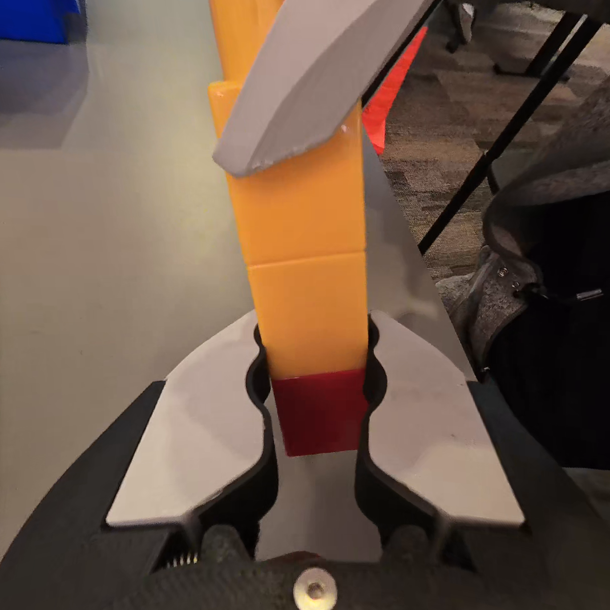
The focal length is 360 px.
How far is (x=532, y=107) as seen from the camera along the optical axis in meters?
0.662

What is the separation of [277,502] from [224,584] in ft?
0.542

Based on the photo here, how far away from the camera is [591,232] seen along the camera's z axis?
0.925 feet

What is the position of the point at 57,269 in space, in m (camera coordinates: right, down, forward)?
(-0.157, -0.020, 0.240)

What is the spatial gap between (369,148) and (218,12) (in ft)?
1.012

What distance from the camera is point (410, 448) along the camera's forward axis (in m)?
0.070

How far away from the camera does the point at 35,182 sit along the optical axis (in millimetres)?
269

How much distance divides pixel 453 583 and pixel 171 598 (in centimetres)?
3.9

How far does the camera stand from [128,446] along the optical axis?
0.073m

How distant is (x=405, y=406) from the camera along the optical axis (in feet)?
0.266

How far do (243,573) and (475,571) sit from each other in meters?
0.035

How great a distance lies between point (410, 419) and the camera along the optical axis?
0.253 ft

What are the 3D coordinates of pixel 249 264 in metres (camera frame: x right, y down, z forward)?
(-0.014, -0.009, 0.094)

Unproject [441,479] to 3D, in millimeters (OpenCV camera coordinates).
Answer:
(26, 34, 64)

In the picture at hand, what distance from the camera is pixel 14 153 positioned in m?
0.278

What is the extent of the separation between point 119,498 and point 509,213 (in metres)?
0.358

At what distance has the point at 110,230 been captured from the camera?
262 millimetres
